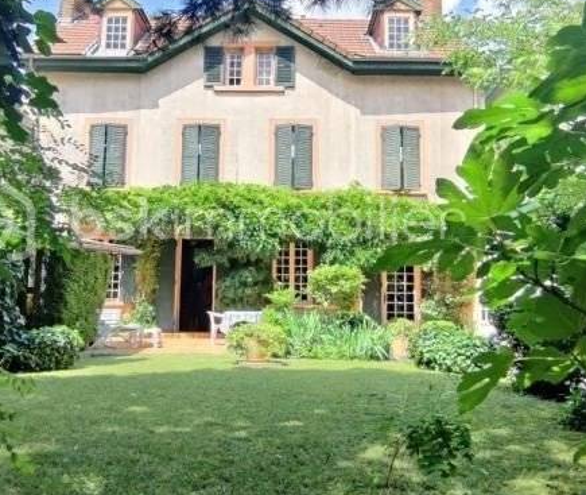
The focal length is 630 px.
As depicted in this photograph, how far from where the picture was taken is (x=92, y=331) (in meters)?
12.5

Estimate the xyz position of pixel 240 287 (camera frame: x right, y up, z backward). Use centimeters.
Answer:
(-136, -97, -1548)

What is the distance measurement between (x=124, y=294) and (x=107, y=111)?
493 cm

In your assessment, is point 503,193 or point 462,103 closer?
point 503,193

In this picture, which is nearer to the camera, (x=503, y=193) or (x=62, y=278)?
(x=503, y=193)

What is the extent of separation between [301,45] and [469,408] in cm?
1608

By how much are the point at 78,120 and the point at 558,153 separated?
16498 millimetres

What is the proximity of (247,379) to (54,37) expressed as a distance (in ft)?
25.1

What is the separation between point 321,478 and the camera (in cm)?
428

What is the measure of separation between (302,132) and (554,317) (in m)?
15.6

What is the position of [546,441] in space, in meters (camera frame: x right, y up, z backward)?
(2.13, -1.66, -5.89)

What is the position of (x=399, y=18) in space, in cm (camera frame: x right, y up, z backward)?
(287, 642, -1784)

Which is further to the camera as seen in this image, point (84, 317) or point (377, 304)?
point (377, 304)

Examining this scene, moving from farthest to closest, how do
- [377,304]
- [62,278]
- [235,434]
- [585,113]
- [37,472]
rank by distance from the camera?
[377,304] → [62,278] → [235,434] → [37,472] → [585,113]

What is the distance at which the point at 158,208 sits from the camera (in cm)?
1503

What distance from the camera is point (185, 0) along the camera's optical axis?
446 centimetres

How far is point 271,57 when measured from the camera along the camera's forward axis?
1655 cm

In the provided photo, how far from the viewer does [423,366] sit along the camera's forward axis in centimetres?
1111

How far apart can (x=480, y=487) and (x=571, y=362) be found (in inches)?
134

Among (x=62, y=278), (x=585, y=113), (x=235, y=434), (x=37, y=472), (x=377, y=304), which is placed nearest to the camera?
(x=585, y=113)

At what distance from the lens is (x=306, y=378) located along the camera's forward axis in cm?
927

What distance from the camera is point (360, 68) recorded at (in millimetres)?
16584

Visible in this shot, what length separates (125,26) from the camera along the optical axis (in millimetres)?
16813
